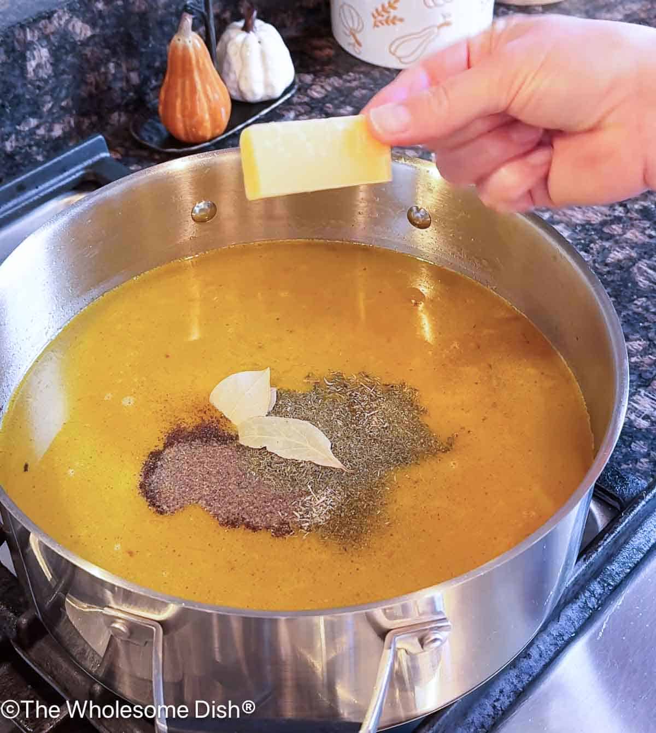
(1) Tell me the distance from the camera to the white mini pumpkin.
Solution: It's about 863 millimetres away.
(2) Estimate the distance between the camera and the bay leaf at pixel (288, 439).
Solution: 705 millimetres from the camera.
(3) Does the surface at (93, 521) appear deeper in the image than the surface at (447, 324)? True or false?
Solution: False
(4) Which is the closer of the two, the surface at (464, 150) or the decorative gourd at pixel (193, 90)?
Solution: Pretty sure it's the surface at (464, 150).
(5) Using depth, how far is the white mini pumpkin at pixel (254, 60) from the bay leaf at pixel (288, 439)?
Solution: Around 284 millimetres, point to point.
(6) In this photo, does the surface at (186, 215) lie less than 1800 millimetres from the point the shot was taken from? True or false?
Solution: True
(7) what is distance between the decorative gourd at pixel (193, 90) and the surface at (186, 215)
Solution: Somewhere around 84 millimetres.
